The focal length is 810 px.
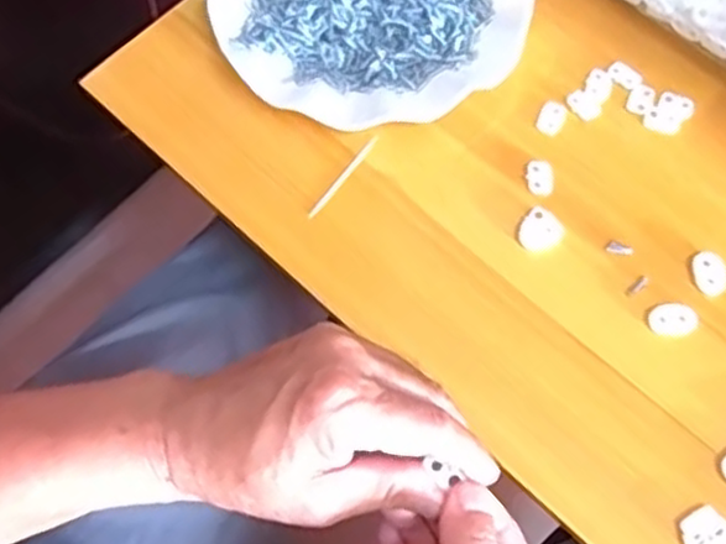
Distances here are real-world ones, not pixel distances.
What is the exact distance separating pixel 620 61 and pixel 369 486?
288 mm

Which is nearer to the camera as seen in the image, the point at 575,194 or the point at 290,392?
the point at 290,392

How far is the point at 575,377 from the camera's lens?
402 millimetres

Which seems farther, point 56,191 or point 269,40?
point 56,191

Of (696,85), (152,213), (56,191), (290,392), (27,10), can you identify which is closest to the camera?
(290,392)

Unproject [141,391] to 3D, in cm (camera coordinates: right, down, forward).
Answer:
(-9.4, 5.1, 35.4)

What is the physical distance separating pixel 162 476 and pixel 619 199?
0.27 m

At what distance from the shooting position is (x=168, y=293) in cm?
55.0

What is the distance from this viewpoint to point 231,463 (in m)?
0.33

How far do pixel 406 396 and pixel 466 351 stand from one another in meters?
0.09

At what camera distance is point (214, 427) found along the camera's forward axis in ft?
1.10

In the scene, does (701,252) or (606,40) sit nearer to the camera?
(701,252)

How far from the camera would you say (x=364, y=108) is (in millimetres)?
454

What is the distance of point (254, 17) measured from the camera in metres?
0.48

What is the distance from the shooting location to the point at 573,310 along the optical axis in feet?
1.36

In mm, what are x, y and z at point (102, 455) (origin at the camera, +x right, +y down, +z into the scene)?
(-105, 75, 338)

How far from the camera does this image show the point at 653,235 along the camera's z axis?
1.384ft

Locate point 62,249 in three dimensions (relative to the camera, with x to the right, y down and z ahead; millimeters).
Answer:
(-366, -28, 1032)

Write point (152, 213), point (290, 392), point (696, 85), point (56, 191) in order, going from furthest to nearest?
point (152, 213) > point (56, 191) > point (696, 85) > point (290, 392)

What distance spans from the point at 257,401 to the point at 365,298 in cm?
11.6

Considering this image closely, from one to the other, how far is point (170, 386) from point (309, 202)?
140 mm

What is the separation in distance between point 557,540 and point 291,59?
1.142 ft

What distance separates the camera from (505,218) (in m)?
0.43
